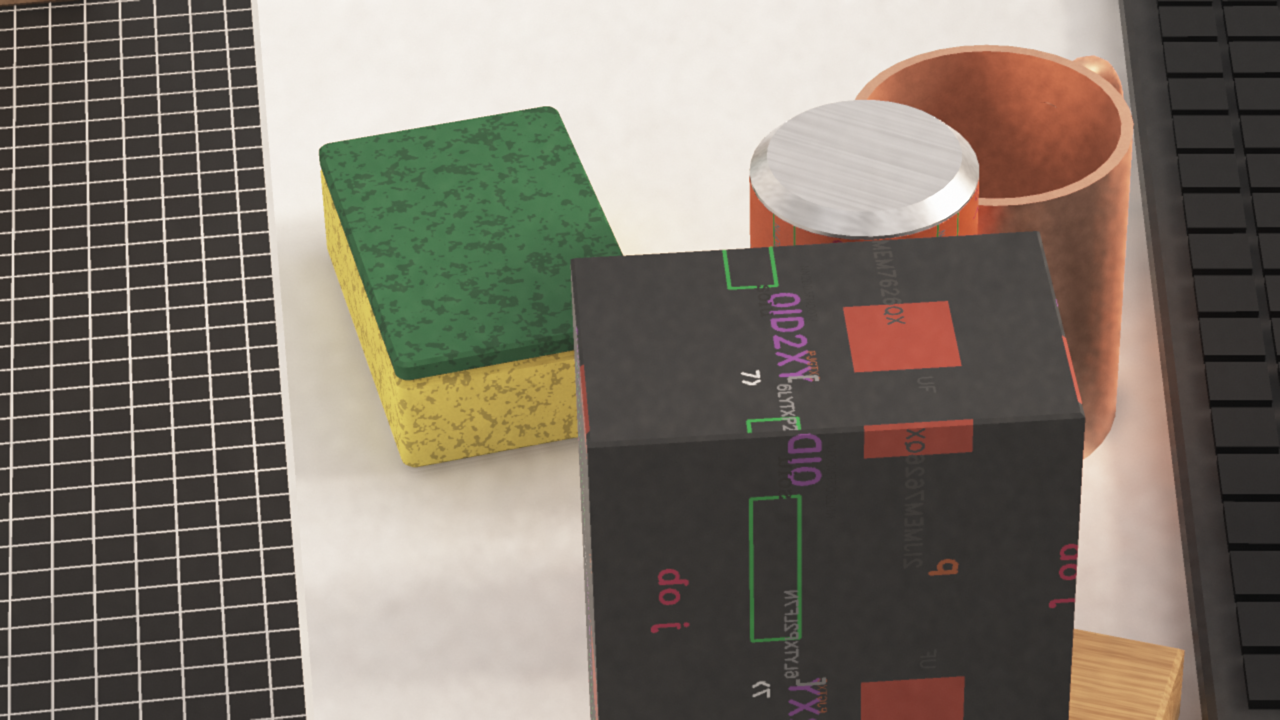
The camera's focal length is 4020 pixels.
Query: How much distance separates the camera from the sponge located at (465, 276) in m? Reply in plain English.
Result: Maybe 1.058 meters.
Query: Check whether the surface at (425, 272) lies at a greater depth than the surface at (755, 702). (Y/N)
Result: Y
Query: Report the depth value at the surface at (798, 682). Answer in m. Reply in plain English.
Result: It's 0.839 meters away.
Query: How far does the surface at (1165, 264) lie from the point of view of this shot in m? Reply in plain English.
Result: 1.091 meters from the camera.
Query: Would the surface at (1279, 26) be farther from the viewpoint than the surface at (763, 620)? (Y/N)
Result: Y
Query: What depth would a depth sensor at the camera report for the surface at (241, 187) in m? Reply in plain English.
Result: It's about 2.341 meters away.
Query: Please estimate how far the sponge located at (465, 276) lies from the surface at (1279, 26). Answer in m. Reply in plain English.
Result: It comes to 0.272 meters.
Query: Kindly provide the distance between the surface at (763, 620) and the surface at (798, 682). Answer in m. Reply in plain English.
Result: Roughly 0.019 meters.
